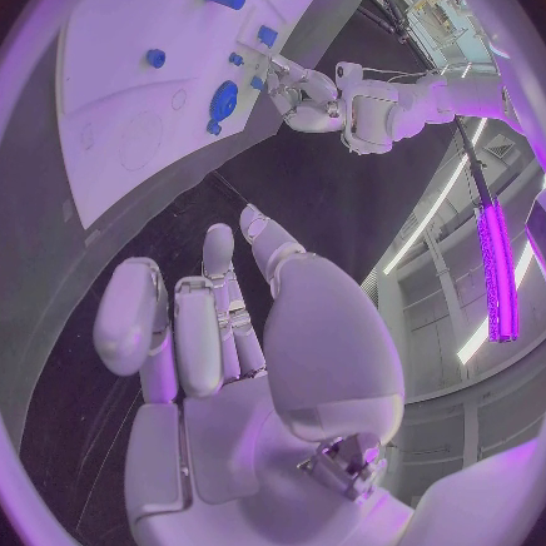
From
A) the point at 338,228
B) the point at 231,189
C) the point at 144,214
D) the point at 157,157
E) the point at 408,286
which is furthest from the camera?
the point at 408,286

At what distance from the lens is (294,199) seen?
39.62 inches

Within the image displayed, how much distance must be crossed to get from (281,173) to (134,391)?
113.3 cm

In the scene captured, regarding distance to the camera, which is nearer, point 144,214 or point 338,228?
point 144,214

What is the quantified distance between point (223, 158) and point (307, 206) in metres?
0.717

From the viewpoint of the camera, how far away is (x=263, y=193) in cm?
98.4

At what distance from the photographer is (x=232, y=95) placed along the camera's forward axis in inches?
8.43

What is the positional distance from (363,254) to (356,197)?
0.361 meters

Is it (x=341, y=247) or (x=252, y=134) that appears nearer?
(x=252, y=134)

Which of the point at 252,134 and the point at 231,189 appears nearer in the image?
the point at 252,134

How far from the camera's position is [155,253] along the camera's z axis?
0.570 metres

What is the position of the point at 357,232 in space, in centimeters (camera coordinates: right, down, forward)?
(59.2, -23.0, 108.7)

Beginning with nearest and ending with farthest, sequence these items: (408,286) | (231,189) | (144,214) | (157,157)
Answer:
(157,157)
(144,214)
(231,189)
(408,286)

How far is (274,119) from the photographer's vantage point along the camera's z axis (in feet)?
1.839

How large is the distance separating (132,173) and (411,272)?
10.185 feet

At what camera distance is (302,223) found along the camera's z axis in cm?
106.4

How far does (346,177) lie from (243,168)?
63.3cm

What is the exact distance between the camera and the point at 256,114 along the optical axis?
392mm

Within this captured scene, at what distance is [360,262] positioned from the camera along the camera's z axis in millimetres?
1185

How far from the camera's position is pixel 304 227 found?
42.34 inches

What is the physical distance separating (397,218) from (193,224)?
4.378ft

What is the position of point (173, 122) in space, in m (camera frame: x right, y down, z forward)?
(-0.129, -0.159, 0.164)

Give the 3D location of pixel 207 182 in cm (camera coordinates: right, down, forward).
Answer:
(-34.0, -37.9, 79.0)
